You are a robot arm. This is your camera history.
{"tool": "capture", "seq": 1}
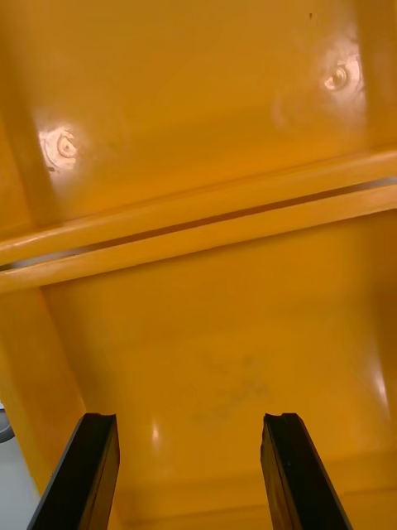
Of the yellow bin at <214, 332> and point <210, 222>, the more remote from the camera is the yellow bin at <214, 332>.
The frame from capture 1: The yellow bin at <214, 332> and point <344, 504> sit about 21.1 cm from each other.
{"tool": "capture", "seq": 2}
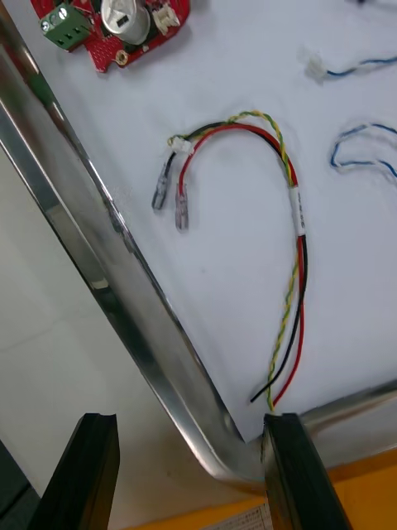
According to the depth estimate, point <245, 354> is 18.4 cm from the camera.
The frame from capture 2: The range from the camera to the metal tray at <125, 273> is 16.2 cm.
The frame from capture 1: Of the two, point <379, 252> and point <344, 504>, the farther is point <344, 504>.
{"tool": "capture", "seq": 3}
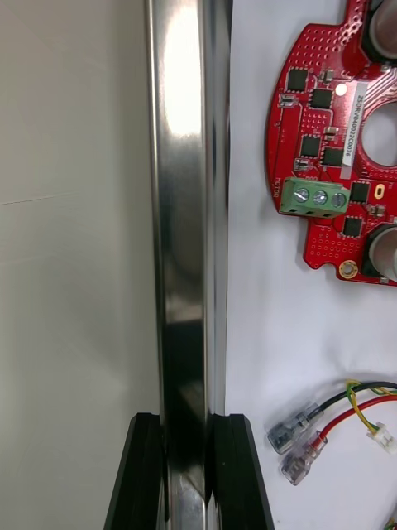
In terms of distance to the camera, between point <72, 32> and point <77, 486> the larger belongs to point <77, 486>.
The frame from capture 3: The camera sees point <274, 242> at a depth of 10.9 cm.
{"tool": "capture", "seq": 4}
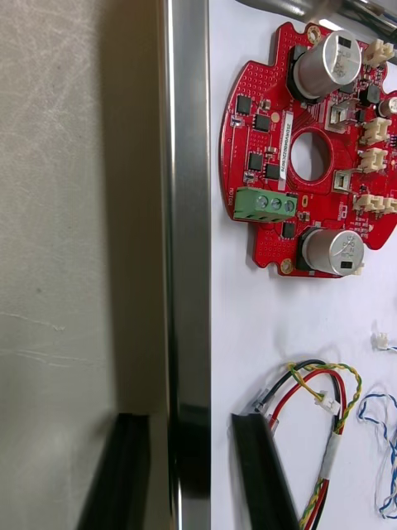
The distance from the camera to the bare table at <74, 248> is 9.1 cm.
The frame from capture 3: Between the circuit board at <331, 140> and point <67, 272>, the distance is 9.3 cm.
